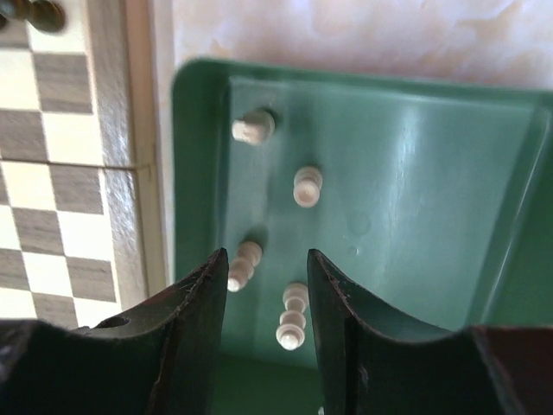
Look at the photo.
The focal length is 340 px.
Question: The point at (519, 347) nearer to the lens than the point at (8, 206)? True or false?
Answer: True.

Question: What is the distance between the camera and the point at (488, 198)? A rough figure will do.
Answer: 19 centimeters.

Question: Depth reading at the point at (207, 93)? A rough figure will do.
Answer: 17 centimeters.

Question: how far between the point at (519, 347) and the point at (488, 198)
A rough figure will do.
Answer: 18 centimeters.

